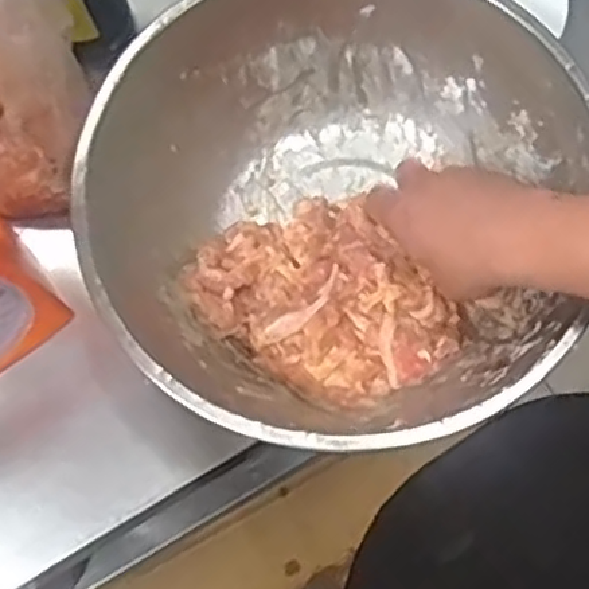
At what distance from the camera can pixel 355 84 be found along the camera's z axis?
631 millimetres

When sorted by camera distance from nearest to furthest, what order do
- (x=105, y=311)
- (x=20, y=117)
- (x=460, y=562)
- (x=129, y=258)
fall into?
1. (x=460, y=562)
2. (x=105, y=311)
3. (x=129, y=258)
4. (x=20, y=117)

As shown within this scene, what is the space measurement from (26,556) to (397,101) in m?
0.41

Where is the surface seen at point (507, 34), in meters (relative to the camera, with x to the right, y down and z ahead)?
(0.145, -0.177, 0.545)

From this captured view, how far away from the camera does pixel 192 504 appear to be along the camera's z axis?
1.35 m

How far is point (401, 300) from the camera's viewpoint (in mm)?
573

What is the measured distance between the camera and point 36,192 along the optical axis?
621 mm

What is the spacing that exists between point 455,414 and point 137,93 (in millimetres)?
294

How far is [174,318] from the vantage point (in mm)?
560

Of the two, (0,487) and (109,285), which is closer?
(109,285)

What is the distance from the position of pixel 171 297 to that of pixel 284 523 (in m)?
0.88

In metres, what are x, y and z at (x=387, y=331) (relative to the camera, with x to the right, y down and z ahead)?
(0.064, 0.025, 0.559)

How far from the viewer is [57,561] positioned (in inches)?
22.66

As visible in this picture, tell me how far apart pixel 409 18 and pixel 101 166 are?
23.8 centimetres

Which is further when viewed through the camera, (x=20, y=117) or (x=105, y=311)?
(x=20, y=117)

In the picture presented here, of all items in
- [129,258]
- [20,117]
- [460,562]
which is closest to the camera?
[460,562]

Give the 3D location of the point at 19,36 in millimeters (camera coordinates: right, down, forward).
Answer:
(-182, -172, 564)

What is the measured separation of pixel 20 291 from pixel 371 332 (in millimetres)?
239

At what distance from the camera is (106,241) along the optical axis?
0.52 meters

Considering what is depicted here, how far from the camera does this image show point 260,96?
62.4 cm

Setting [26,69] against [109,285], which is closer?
[109,285]

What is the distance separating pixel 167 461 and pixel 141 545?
2.674ft

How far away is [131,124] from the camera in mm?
554
